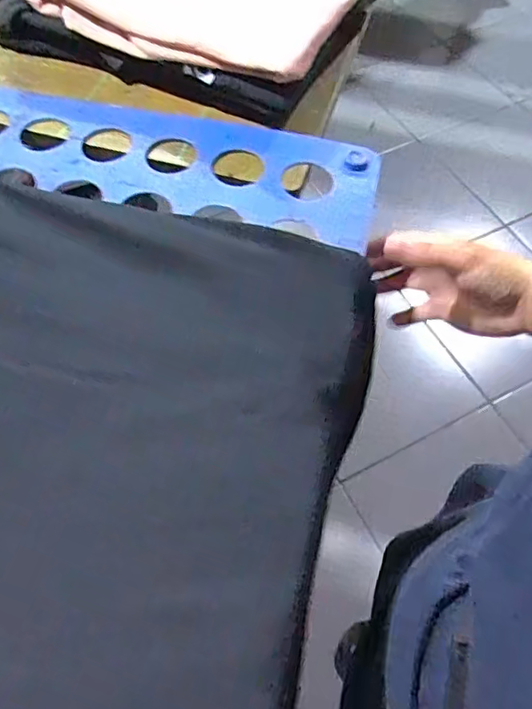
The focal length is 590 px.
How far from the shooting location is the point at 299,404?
34.6cm

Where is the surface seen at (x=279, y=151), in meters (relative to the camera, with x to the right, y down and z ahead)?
(0.010, -0.159, 0.450)

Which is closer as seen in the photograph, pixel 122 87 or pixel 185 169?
pixel 185 169

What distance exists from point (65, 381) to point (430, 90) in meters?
1.752

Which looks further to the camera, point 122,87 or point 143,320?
point 122,87

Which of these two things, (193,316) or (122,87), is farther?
(122,87)

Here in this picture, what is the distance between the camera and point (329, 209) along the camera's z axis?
429 millimetres

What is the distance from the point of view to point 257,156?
44.8cm

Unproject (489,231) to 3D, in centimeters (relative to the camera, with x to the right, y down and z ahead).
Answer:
(61.4, -34.1, 164.1)

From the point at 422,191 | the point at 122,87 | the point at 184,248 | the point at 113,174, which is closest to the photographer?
the point at 184,248

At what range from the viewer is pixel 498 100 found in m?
1.799

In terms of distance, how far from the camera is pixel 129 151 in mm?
450

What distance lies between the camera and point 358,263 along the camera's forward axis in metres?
0.398

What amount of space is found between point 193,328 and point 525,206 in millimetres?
1541

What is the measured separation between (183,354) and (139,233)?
100 millimetres

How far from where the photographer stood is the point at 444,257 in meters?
0.378

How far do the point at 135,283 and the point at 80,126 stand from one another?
0.171 meters

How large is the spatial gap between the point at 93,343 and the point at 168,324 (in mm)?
47

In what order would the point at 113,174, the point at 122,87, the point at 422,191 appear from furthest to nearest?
the point at 422,191
the point at 122,87
the point at 113,174

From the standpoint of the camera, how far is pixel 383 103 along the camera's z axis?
1745mm

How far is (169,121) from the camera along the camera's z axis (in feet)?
1.525

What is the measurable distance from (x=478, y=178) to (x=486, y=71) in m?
0.460

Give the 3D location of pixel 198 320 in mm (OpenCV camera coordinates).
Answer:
(-43, -22, 370)
